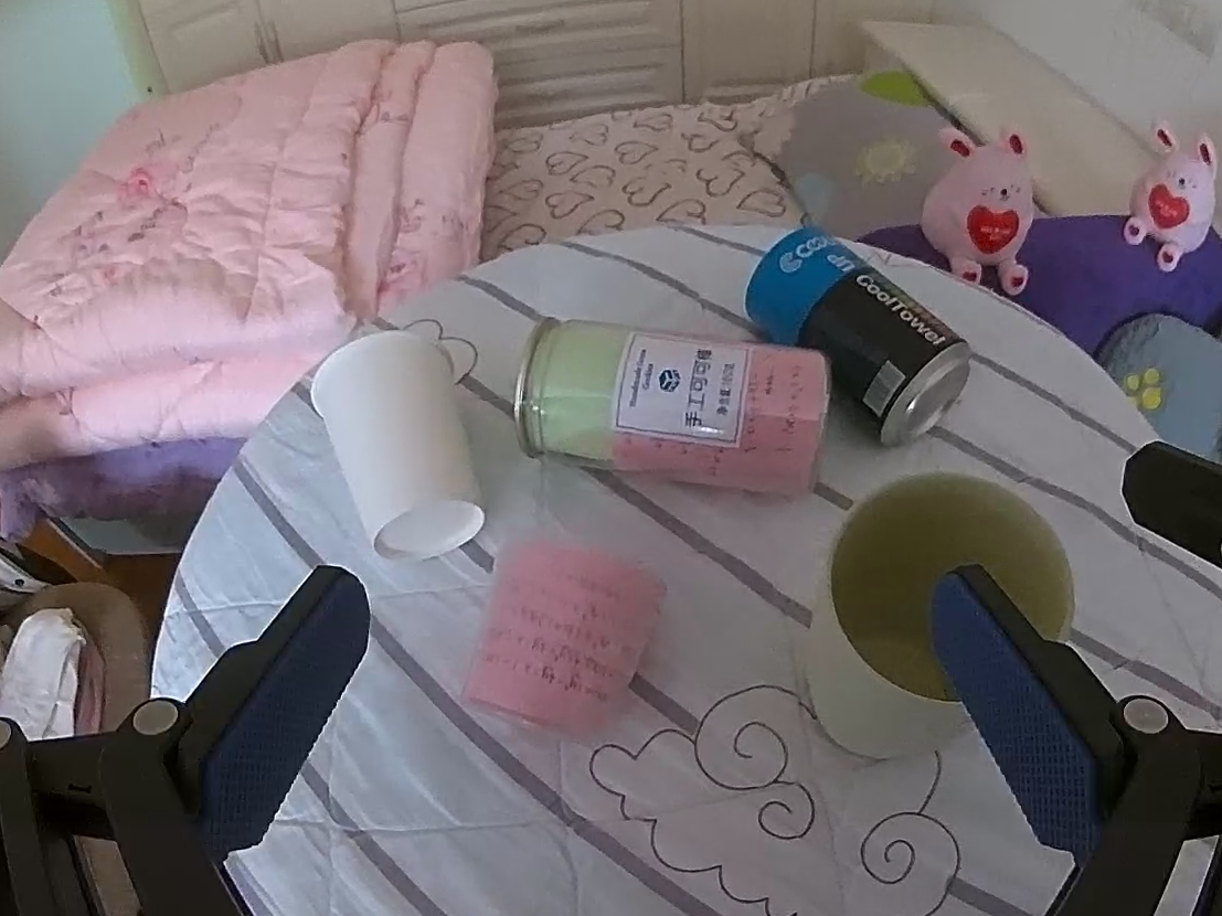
Which side of the green-and-pink jar, left or right, should a spoon go if it must sit between the green-and-pink jar and the white paper cup located at (401, 439) in the picture?
(a) left (b) right
(a) left
Which way, right or left, would the white paper cup located at (401, 439) travel in the picture if someone kicked it straight at the green-and-pink jar?
(a) right (b) left
(a) right
Measuring distance in pixels from the image's bottom edge, which of the upright pale green cup located at (892, 643) or the green-and-pink jar is farther?
(a) the green-and-pink jar (b) the upright pale green cup
(a) the green-and-pink jar
